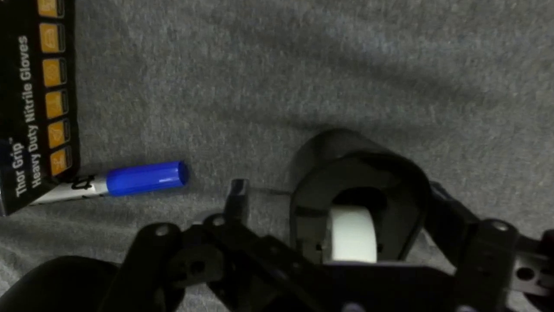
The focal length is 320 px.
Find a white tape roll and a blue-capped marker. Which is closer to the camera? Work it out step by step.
White tape roll: at (352, 235), depth ≈ 14.8 cm
Blue-capped marker: at (145, 178), depth ≈ 20.1 cm
Comparison: 14.8 < 20.1
Closer: white tape roll
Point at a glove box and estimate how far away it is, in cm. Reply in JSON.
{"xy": [39, 99], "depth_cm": 16.7}
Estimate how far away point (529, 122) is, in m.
0.200
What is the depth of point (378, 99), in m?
0.195
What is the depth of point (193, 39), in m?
0.182
